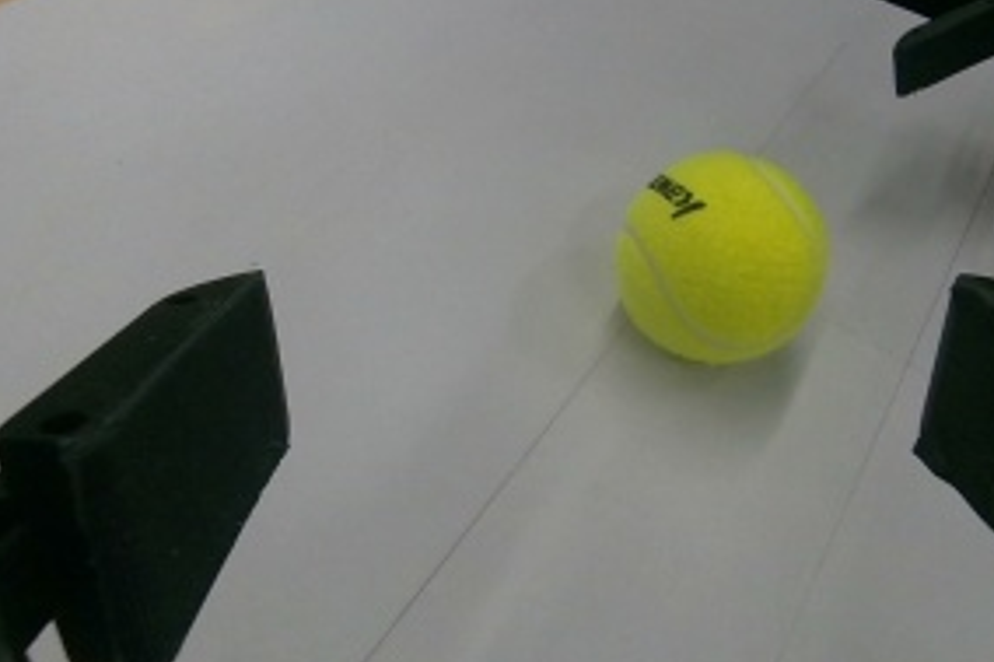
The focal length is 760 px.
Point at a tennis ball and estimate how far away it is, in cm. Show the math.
Pixel: (722, 239)
Endpoints: (617, 257), (827, 257)
Size in the image = 827 - 617 = 210 px
Real size: about 6.3 cm
Depth = focal length * real size / size in the image = 760 * 6.3 / 210 = 22.8 cm
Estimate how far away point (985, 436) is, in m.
0.09
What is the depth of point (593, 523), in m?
0.22
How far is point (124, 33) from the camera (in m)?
0.32
